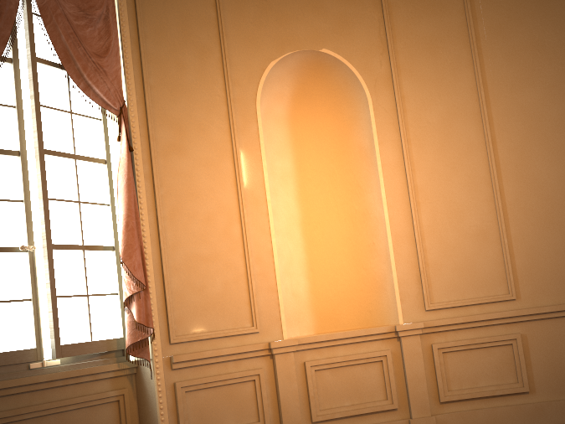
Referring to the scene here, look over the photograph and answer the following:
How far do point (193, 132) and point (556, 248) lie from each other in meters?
2.90

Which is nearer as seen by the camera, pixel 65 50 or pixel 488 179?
pixel 65 50

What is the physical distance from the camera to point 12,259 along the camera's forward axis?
15.3 feet

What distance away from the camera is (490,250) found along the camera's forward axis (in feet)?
19.0

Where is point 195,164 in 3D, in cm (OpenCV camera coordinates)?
(-64, -35, 547)

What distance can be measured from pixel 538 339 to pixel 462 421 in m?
0.86

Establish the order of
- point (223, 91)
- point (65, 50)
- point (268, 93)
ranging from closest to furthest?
point (65, 50), point (223, 91), point (268, 93)

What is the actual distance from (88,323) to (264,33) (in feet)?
8.59

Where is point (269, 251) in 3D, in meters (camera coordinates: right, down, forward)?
(-0.09, 0.30, 5.60)

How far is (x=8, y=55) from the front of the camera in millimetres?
4930

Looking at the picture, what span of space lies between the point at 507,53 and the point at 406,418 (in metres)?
2.99

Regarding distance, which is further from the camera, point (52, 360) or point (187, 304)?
point (187, 304)

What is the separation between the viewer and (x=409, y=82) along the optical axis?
6018 mm

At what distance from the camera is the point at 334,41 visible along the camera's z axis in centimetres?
603

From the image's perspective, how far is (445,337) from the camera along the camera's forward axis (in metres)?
5.72

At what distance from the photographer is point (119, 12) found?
5360mm

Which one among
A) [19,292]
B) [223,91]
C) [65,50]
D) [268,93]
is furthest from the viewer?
[268,93]

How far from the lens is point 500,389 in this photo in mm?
5619

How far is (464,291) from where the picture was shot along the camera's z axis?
5762 mm

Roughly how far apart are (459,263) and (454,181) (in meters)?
0.66

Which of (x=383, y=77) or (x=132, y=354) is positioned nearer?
(x=132, y=354)

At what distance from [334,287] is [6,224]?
8.73 ft

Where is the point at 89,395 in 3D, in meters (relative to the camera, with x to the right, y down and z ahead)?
(-1.25, 1.20, 4.86)
